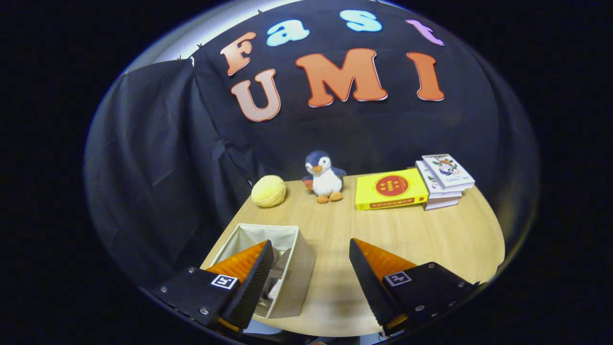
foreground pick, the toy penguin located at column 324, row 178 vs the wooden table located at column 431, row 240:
wooden table
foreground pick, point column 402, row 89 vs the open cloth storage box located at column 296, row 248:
open cloth storage box located at column 296, row 248
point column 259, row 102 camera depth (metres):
0.712
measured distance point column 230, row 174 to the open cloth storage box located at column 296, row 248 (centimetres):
92.2
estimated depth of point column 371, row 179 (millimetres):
596
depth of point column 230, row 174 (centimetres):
100.8
